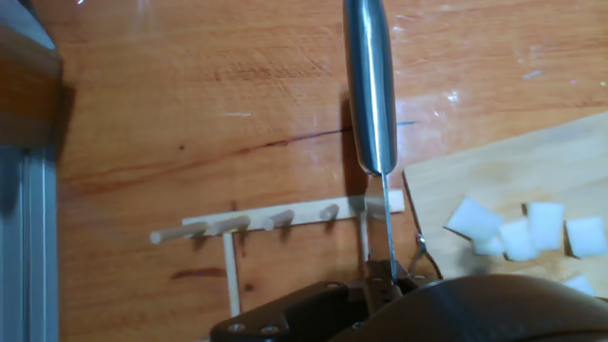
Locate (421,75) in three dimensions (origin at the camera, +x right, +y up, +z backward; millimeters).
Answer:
(106, 93, -412)

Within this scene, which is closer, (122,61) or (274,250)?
(274,250)

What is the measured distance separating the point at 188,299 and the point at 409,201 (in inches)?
9.35

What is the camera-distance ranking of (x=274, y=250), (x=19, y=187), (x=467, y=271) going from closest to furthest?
1. (x=467, y=271)
2. (x=274, y=250)
3. (x=19, y=187)

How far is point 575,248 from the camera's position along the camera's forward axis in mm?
358

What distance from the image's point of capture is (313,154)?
42.1 centimetres

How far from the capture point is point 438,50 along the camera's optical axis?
41.1cm

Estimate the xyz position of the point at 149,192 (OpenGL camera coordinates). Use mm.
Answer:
(-164, -20, -440)

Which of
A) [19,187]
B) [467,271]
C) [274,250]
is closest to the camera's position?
[467,271]

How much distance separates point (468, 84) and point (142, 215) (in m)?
0.35

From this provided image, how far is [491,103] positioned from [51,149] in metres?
0.45

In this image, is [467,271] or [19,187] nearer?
[467,271]

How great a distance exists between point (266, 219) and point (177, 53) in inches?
7.76

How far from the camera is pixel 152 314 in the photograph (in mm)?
431

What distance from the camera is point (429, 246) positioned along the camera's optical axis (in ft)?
1.26

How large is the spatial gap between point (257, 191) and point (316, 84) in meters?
0.12

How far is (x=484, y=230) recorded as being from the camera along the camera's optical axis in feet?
1.23

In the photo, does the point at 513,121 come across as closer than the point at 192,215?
Yes

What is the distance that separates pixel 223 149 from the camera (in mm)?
433

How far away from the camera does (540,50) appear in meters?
0.40

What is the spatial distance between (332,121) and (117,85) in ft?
0.75

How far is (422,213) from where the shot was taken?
0.39 m

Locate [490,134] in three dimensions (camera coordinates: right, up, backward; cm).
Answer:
(16.8, 3.6, -40.0)
